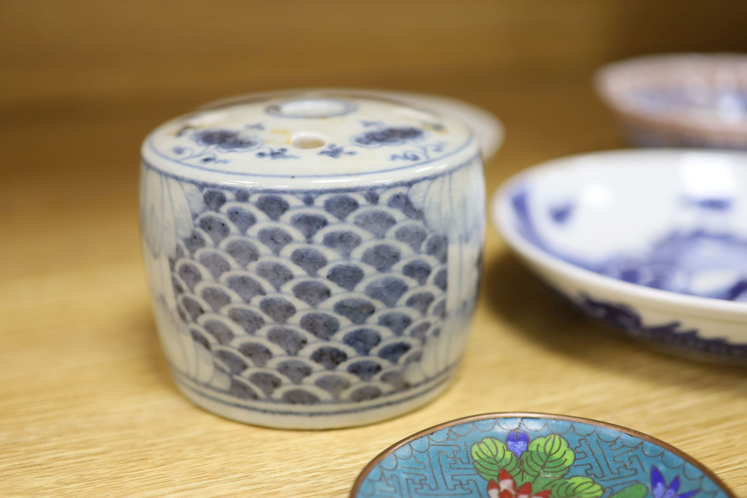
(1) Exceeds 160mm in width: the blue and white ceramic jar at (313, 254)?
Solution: No
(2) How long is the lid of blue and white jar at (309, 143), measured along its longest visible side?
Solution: 87mm
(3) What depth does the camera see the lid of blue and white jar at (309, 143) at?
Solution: 299mm
